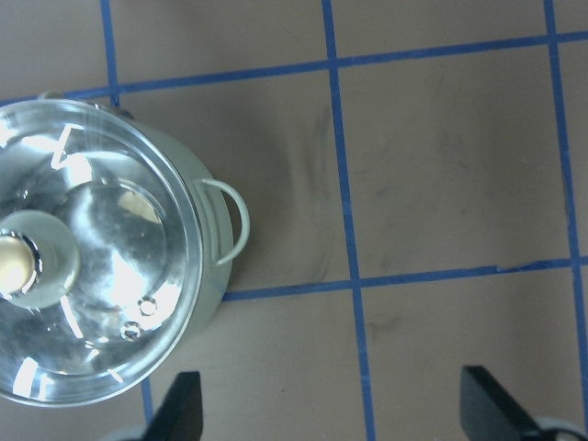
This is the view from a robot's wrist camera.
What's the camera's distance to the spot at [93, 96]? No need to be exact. 46 cm
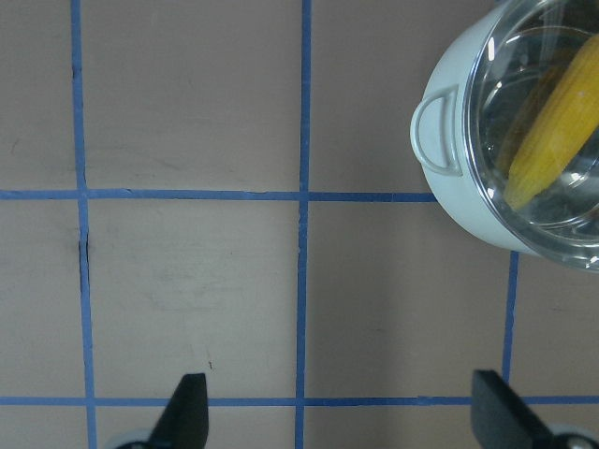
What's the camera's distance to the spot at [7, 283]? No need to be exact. 48 cm
